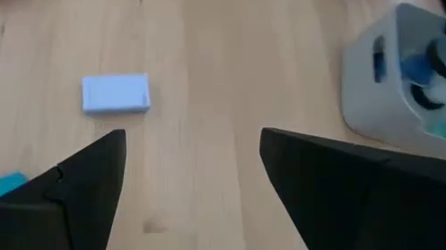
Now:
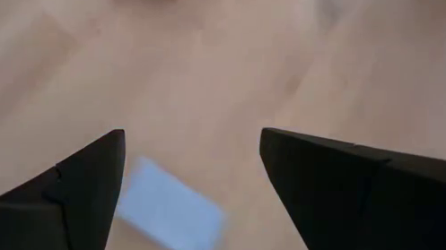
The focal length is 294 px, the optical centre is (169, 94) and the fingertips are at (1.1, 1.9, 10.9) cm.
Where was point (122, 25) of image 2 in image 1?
[17, 20]
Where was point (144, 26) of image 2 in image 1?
[31, 12]
